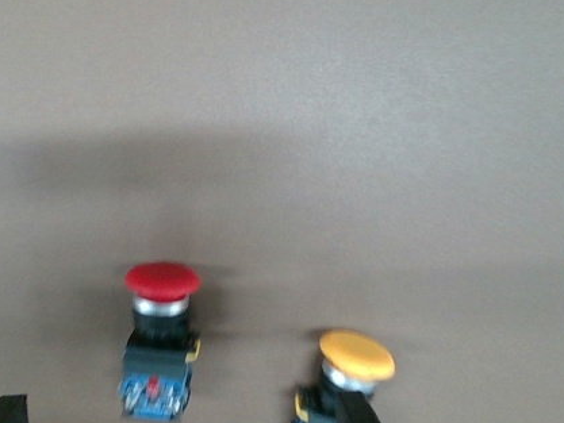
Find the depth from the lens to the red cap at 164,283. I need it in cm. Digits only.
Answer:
26.0
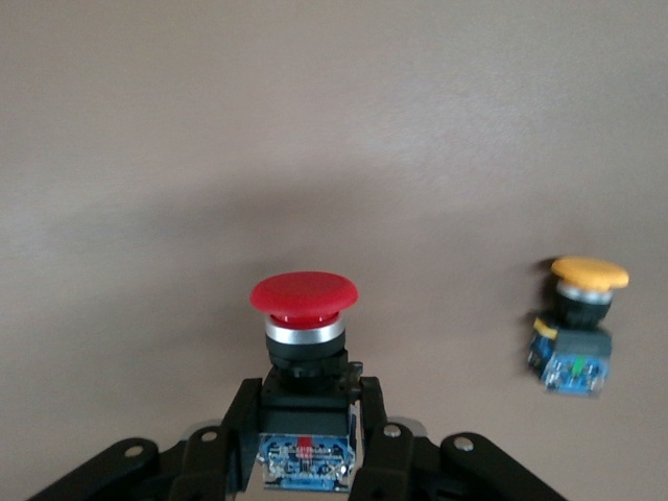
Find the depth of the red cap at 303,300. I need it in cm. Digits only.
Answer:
14.3
